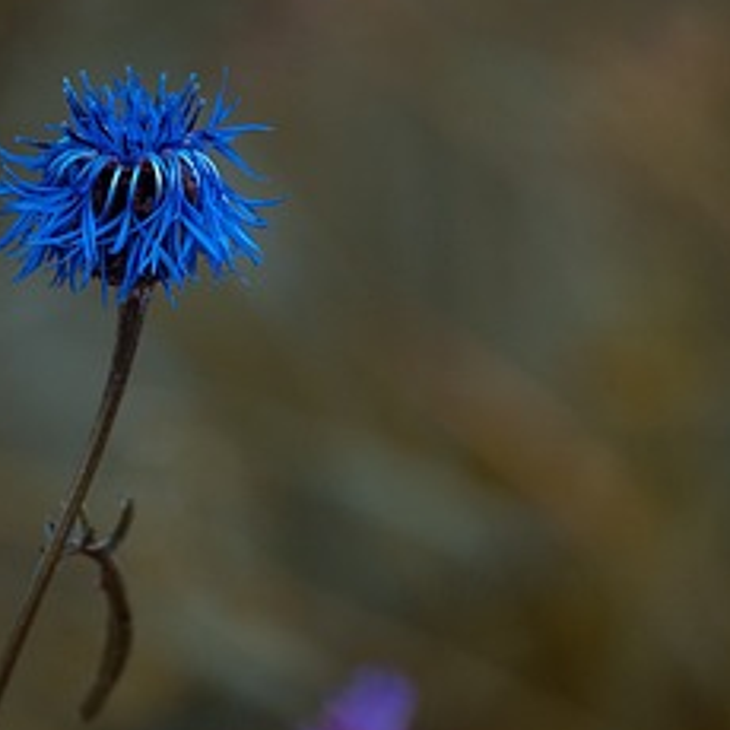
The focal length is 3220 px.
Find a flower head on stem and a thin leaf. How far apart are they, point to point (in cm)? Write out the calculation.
Flower head on stem: at (131, 188), depth ≈ 44.9 cm
Thin leaf: at (112, 626), depth ≈ 48.3 cm
Offset in the image plane ≈ 6.3 cm
Depth offset = 48.3 - 44.9 = 3.4 cm
Straight-line distance = √(offset in the image plane² + depth offset²) = √(6.3² + 3.4²) = 7.2 cm
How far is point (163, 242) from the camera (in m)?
0.448
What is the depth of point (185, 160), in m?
0.454
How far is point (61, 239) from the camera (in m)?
0.447
